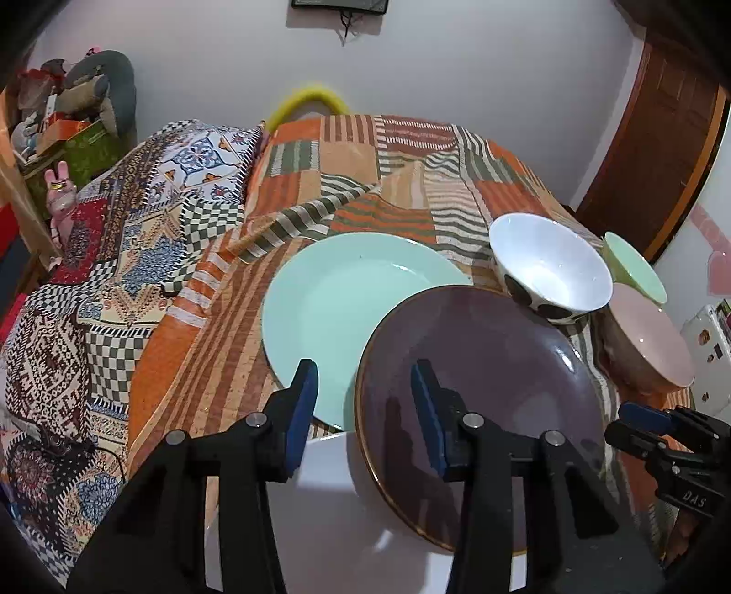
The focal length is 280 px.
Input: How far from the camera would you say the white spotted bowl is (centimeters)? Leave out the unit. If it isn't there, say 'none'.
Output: 27.4
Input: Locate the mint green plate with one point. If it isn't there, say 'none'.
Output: (338, 302)
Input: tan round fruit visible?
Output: No
